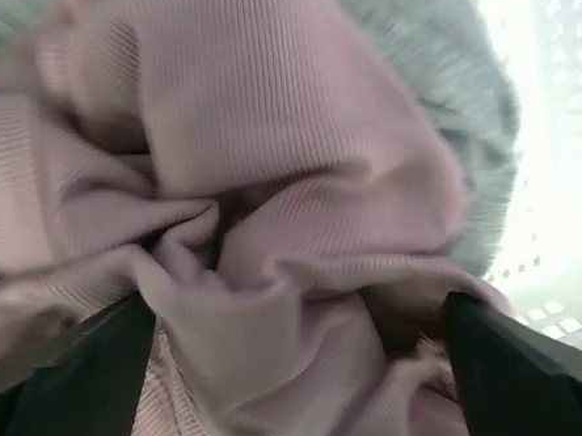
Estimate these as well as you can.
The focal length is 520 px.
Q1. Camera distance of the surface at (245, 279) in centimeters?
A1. 11.4

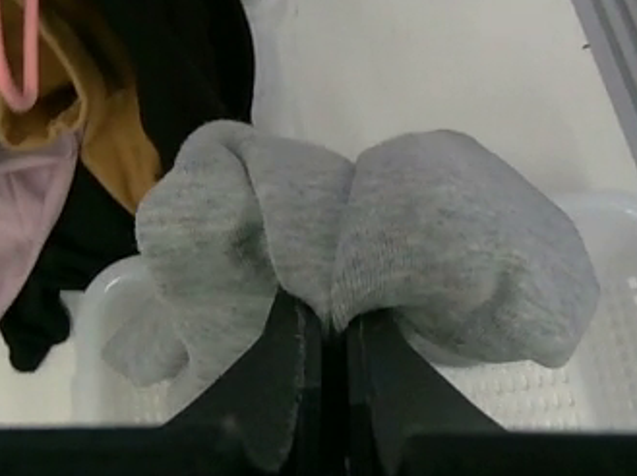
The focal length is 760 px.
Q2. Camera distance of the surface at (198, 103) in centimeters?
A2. 42.2

